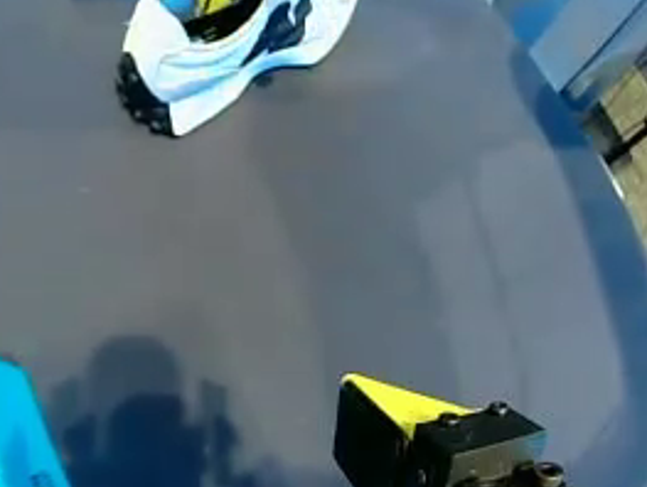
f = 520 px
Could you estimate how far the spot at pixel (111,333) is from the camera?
About 14.0 inches from the camera.

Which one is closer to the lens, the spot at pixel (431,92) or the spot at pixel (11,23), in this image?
I'd say the spot at pixel (11,23).

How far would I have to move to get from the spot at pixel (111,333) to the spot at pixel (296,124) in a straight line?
The distance is about 9.5 inches.

